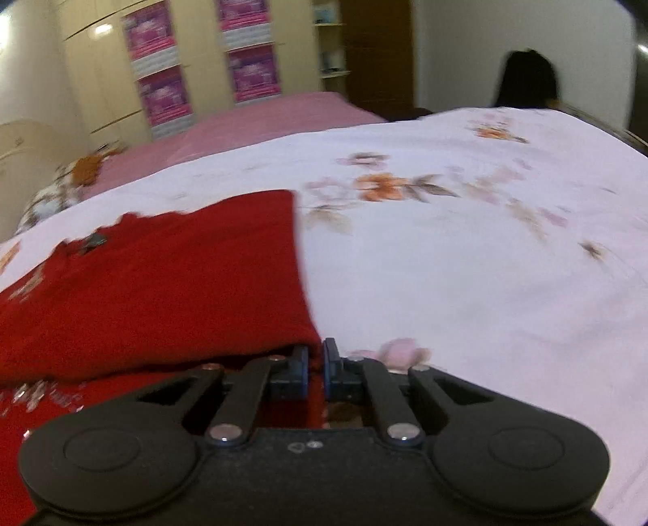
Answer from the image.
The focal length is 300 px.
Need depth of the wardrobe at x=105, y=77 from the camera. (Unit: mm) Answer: 1539 millimeters
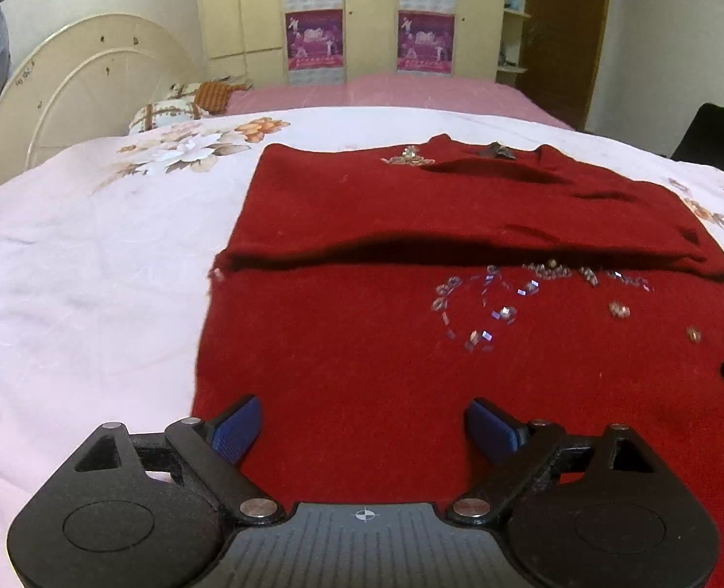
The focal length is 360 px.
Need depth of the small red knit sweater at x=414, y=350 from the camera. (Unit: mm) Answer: 157 millimeters
